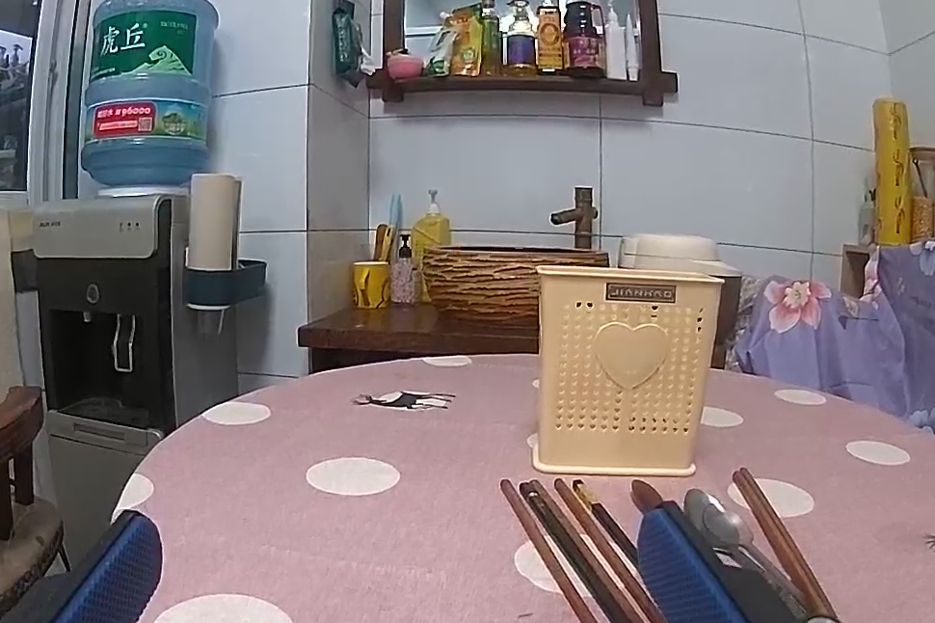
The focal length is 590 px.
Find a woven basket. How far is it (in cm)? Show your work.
Pixel: (482, 282)
Opposite edges: (513, 324), (515, 248)
Span in the image = sqrt((515 - 513)^2 + (324 - 248)^2) = 76 px
Actual span ≈ 14.1 cm
Distance = focal length * actual span / span in the image = 590 * 14.1 / 76 = 109.5 cm
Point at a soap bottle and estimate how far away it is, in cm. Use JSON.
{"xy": [434, 230], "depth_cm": 142.0}
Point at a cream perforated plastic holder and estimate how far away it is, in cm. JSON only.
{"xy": [627, 342], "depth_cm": 41.0}
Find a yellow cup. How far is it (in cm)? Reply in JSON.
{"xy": [369, 278], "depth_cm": 135.6}
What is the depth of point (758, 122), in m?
1.240
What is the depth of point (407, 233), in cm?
149.9
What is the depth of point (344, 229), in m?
1.352
